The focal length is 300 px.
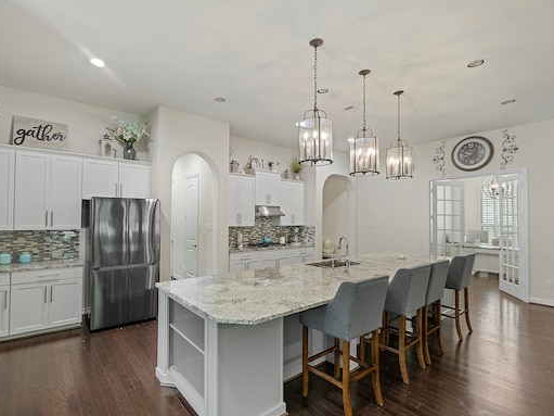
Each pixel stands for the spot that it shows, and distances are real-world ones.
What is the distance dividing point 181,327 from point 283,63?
8.47 feet

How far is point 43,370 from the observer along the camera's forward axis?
8.14ft

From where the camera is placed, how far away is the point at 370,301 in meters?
2.12

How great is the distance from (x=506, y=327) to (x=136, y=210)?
4.68 metres

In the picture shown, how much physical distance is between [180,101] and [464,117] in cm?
369

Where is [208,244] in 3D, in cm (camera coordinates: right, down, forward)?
(-118, 63, 504)

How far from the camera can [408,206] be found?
6459 millimetres

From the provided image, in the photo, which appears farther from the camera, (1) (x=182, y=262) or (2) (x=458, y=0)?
(1) (x=182, y=262)

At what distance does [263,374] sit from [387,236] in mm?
5445

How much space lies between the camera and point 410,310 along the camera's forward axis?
8.31 feet

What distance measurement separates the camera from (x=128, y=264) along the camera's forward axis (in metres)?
3.64

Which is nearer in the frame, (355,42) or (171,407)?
(171,407)

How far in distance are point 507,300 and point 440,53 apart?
415cm

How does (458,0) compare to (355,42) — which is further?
(355,42)

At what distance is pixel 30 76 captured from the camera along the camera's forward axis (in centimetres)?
315

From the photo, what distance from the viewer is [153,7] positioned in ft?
7.17

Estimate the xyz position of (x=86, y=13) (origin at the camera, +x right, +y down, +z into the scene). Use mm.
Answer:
(-1461, -1481, 2219)

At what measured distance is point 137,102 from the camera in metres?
3.91

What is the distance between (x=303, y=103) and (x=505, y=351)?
11.3 feet

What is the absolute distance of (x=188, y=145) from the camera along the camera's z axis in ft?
14.2

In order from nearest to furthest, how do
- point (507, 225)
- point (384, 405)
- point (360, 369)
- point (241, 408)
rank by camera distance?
point (241, 408)
point (384, 405)
point (360, 369)
point (507, 225)

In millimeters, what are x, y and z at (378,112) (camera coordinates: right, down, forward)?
(1415, -1339, 4368)

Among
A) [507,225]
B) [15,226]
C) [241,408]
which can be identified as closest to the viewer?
[241,408]
